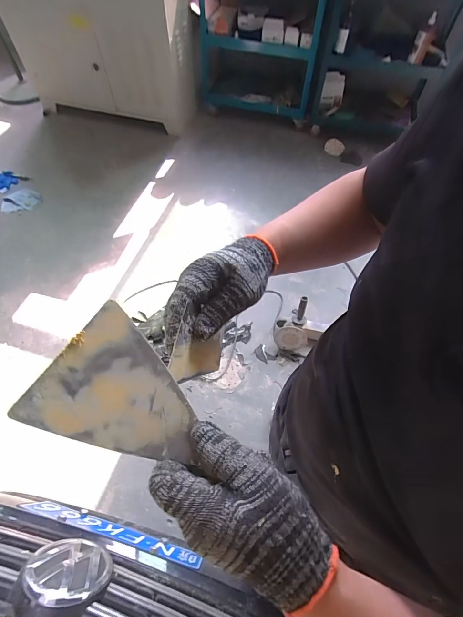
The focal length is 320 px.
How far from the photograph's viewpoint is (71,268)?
1843 mm

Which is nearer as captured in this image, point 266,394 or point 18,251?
point 266,394

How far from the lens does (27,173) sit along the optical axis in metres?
2.152

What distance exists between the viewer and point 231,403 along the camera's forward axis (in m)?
1.300

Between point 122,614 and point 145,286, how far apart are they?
54.44 inches

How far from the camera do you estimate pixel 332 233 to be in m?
0.379

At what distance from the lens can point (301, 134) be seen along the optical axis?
2183mm

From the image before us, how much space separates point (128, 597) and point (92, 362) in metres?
0.574

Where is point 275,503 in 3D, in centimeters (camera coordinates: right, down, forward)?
(2.8, 12.2, 18.8)

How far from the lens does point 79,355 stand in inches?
8.09

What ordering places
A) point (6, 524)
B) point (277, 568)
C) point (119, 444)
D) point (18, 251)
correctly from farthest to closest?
point (18, 251) > point (6, 524) > point (119, 444) > point (277, 568)

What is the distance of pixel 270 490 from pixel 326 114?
239.2cm

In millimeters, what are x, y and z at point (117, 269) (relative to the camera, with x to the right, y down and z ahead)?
(-595, -193, 1702)

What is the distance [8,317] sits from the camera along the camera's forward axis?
1531 mm

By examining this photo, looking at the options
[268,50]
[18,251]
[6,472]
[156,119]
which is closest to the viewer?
[6,472]

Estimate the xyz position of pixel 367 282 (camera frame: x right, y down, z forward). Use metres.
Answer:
(0.121, -0.021, 0.284)

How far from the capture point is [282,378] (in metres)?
1.374

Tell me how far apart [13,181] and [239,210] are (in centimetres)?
144.4

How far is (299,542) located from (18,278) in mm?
1968

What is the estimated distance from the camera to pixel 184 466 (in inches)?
8.54

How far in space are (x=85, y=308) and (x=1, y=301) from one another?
430mm

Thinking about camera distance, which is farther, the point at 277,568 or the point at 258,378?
the point at 258,378

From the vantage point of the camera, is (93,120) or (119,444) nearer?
(119,444)
